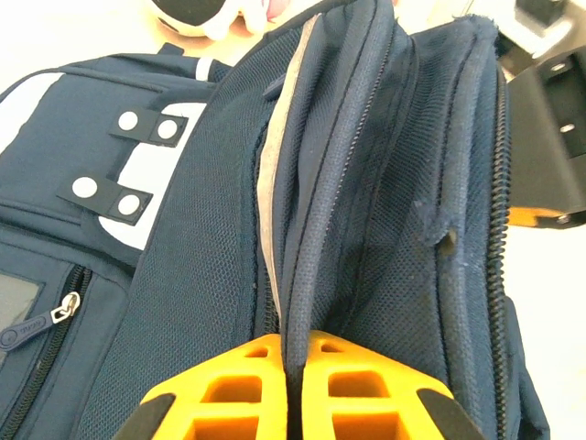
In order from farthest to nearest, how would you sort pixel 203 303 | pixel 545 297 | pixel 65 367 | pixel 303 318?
pixel 545 297 > pixel 65 367 > pixel 203 303 > pixel 303 318

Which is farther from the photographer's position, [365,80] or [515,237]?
[515,237]

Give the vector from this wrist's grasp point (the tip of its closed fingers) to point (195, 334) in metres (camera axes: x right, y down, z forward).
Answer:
(-0.036, 0.009, 0.038)

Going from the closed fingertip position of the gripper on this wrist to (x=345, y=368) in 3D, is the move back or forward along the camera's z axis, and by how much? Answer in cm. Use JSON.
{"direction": "back", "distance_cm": 2.2}

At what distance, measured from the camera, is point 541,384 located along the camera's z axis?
0.287 m

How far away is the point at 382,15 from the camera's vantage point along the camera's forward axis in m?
0.083

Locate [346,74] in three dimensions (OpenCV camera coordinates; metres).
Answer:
(0.013, -0.033, 0.082)

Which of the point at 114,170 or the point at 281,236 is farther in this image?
the point at 114,170

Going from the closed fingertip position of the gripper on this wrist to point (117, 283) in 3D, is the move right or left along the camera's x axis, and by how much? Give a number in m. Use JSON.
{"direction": "left", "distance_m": 0.105}

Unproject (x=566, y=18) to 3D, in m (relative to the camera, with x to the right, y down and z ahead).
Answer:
(0.136, -0.098, 0.174)

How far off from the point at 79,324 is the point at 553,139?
0.252m

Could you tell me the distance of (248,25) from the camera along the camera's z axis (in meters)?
0.412

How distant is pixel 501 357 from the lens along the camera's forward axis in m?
0.077

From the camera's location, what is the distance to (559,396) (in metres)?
0.284

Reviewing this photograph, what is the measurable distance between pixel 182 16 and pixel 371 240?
1.222 feet

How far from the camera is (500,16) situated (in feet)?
0.645

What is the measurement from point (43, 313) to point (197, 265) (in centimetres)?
12.5

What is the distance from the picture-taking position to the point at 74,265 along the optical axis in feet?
0.715

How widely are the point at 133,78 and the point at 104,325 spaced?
0.627ft

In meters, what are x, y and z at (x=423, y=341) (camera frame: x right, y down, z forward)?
(0.029, 0.027, 0.076)

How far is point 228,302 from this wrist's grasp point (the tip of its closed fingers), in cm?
4.0

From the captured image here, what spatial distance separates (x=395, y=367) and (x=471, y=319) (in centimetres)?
2.0

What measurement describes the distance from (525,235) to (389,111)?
12.73 inches

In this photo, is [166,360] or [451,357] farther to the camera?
[166,360]

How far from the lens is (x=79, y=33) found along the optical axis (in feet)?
1.341

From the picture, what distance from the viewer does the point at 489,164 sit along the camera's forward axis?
3.30 inches

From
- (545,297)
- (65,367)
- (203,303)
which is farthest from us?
(545,297)
